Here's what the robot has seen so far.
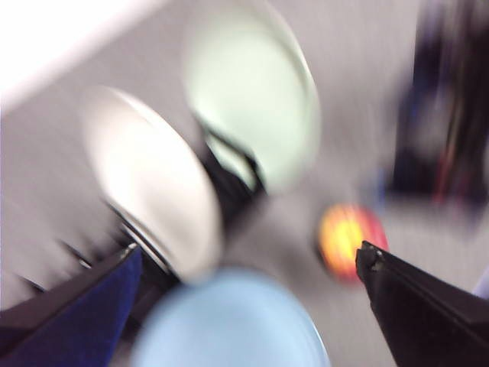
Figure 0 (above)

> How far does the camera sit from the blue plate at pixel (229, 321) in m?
0.401
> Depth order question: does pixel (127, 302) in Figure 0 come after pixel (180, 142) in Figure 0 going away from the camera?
No.
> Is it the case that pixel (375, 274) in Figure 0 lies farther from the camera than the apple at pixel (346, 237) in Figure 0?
No.
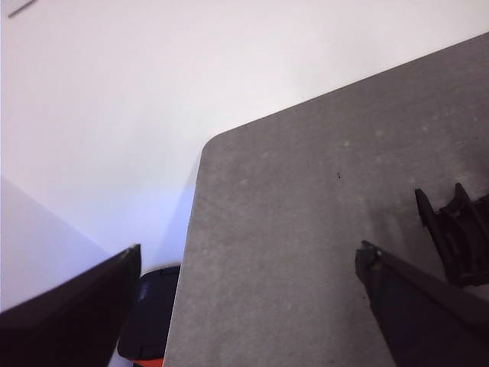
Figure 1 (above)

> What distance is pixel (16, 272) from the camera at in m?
1.049
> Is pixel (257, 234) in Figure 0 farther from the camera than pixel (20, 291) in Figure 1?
No.
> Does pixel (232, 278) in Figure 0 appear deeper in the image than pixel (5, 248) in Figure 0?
No.
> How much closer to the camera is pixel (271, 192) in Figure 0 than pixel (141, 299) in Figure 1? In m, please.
0.789
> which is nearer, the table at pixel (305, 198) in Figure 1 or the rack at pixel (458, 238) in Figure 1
rack
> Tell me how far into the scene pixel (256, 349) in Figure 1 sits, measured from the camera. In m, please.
0.526
